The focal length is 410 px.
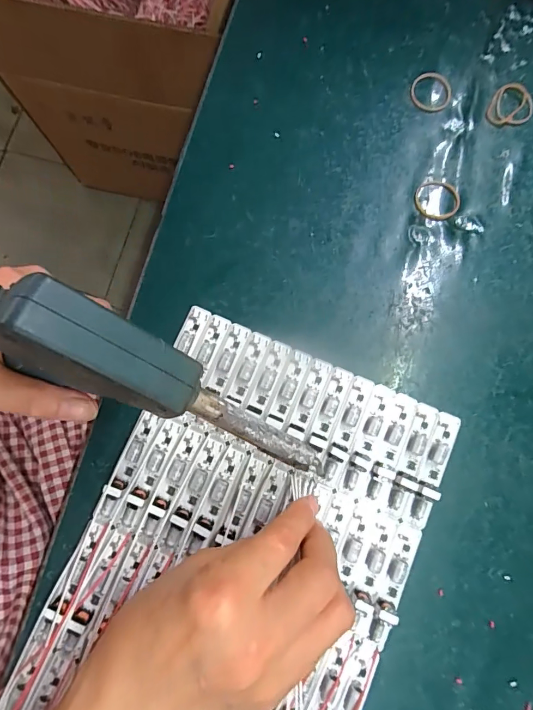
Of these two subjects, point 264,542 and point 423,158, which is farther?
point 423,158

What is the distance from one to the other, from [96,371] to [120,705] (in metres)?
0.147

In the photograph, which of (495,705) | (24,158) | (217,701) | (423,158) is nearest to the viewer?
(217,701)

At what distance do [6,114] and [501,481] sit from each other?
140.4cm

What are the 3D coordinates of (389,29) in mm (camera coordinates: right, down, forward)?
(100, -262, 324)

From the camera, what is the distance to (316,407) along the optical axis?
26.8 centimetres

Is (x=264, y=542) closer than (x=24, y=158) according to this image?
Yes

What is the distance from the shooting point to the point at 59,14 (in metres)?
0.592

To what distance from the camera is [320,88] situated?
309 millimetres

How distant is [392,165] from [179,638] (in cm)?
31.5

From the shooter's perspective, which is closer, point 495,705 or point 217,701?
point 217,701

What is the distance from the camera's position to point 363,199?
0.293m

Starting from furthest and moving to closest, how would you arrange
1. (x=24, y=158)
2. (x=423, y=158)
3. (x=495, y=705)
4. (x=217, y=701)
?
(x=24, y=158) > (x=423, y=158) > (x=495, y=705) > (x=217, y=701)

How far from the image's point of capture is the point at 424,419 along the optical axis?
0.871 ft

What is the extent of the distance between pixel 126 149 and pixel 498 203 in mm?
818

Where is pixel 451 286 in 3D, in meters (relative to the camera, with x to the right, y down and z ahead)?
(0.128, -0.047, 0.281)

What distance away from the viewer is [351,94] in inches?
12.15

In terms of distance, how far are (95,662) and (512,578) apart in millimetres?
238

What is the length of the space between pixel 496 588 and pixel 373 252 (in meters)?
0.228

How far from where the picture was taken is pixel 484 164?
297mm

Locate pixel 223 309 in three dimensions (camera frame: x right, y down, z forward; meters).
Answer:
(-0.029, -0.031, 0.281)

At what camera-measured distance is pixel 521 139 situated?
0.298m

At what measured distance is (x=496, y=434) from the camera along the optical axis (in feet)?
0.867
